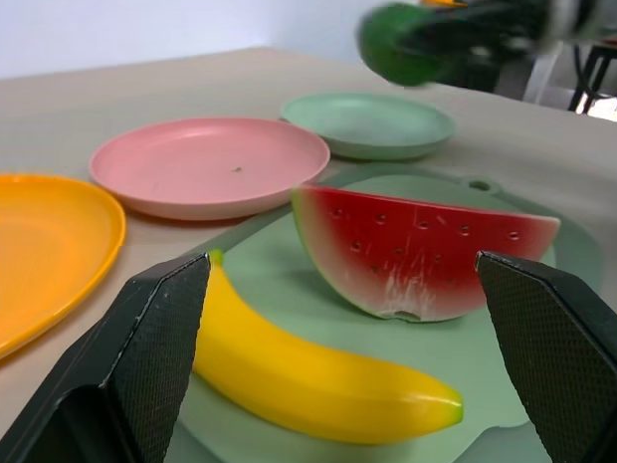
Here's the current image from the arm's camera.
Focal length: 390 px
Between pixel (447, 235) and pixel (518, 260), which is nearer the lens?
pixel (518, 260)
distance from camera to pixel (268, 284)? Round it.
approximately 23cm
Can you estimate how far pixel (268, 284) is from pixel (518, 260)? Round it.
approximately 16cm
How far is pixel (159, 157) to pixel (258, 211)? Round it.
approximately 13cm
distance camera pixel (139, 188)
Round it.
approximately 31cm
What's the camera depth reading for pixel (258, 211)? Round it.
approximately 29cm
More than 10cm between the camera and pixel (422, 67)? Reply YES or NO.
YES
